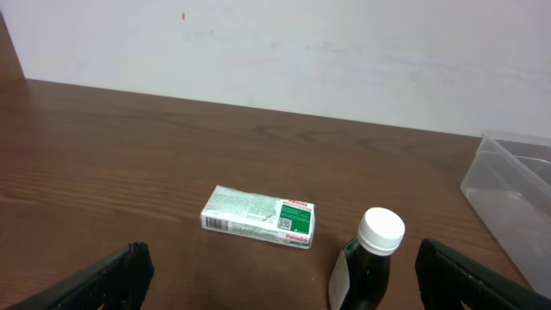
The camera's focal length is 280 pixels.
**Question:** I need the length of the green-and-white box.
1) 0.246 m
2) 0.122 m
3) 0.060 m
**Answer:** 2)

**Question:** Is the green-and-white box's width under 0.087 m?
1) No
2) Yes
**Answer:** 2)

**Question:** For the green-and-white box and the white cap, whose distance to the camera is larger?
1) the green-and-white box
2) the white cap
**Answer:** 1)

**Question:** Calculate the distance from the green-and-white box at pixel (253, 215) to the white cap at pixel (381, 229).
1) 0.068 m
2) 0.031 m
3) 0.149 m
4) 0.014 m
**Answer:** 3)

